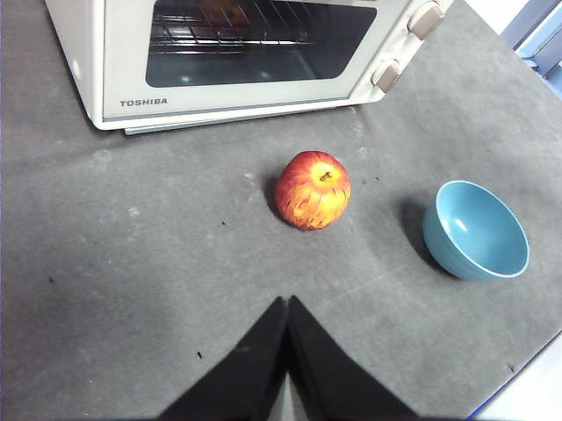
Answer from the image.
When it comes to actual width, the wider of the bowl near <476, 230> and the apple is the bowl.
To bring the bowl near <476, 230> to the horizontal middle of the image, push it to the left.
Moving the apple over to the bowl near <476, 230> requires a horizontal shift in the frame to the right.
